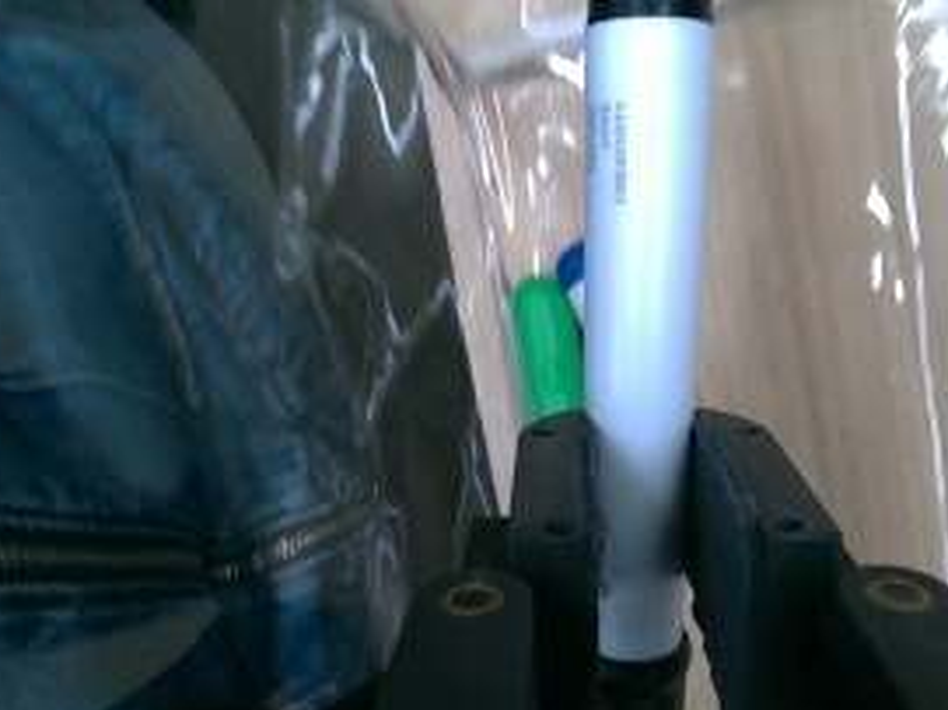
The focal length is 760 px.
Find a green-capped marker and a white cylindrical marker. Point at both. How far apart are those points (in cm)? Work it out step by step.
Green-capped marker: at (550, 351), depth ≈ 18.2 cm
White cylindrical marker: at (648, 43), depth ≈ 8.8 cm
Offset across the image ≈ 3.1 cm
Depth offset = 18.2 - 8.8 = 9.4 cm
Straight-line distance = sqrt(offset across the image^2 + depth offset^2) = sqrt(3.1^2 + 9.4^2) = 9.9 cm
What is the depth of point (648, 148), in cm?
9.0
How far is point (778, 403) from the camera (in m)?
0.188
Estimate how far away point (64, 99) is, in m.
0.270
